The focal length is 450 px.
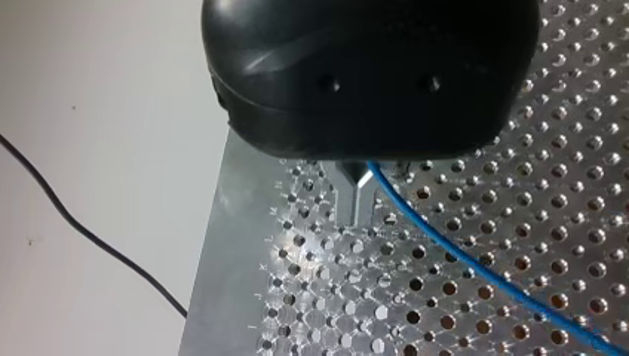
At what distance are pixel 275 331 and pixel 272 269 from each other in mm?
41

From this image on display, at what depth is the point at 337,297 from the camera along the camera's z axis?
0.962 feet

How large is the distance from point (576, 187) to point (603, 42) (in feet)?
0.341

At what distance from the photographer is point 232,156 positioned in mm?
343

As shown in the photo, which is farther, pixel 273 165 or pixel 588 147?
pixel 273 165

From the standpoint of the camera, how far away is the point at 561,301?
26.1 centimetres

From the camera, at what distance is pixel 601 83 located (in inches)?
11.46

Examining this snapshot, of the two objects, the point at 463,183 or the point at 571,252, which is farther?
the point at 463,183

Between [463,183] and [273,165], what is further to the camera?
[273,165]

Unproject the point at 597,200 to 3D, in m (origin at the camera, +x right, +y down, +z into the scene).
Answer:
(0.167, 0.005, 0.272)

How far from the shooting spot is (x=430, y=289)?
0.279 metres

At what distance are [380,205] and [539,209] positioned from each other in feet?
0.317

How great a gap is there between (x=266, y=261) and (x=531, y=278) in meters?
0.168

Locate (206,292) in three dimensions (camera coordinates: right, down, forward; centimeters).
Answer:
(-7.9, 7.1, 31.6)

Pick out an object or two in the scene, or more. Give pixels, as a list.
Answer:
- blue cable (475, 266)

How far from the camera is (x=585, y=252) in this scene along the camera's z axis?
264 mm

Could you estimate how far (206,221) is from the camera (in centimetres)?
34.7

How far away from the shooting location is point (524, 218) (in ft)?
0.910
